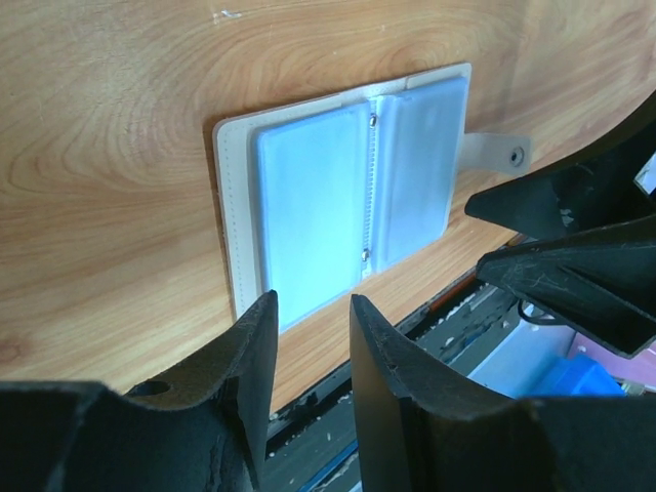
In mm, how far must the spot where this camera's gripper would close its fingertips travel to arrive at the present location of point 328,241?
63

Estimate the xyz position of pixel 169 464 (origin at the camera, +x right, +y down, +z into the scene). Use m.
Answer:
(-0.016, 0.022, 0.044)

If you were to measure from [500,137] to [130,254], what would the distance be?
0.20 m

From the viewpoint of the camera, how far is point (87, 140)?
125 mm

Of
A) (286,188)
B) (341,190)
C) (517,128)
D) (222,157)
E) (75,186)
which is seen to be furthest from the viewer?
(517,128)

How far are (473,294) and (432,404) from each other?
34.2 cm

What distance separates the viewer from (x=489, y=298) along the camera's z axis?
41.8cm

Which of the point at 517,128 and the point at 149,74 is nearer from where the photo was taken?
the point at 149,74

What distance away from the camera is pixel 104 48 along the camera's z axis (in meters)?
0.12

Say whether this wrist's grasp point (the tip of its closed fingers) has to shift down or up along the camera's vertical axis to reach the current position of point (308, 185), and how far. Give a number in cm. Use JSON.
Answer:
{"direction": "up", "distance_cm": 4.4}

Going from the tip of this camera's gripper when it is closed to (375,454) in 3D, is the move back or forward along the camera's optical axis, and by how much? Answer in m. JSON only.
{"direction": "back", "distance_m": 0.069}

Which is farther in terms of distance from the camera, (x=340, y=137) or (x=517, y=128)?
(x=517, y=128)

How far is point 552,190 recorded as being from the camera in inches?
9.94

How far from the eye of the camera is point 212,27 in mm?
137

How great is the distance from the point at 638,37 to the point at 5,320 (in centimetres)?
52.9

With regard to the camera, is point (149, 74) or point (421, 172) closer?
point (149, 74)

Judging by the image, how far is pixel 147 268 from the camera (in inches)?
6.09

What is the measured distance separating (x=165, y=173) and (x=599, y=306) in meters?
0.20

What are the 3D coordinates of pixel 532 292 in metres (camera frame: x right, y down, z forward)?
(0.099, 0.023, 0.217)

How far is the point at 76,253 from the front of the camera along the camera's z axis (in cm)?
13.5

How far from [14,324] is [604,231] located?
22.8 centimetres

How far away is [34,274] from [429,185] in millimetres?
194

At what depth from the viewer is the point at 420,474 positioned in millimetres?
56

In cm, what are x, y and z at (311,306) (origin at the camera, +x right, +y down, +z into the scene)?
(-0.8, 3.0, 21.8)

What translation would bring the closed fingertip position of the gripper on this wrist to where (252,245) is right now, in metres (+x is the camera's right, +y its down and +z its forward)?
(-0.026, -0.019, 0.031)

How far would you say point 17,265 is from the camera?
0.408 feet

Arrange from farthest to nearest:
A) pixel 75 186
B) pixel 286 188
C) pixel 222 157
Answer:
pixel 286 188 → pixel 222 157 → pixel 75 186
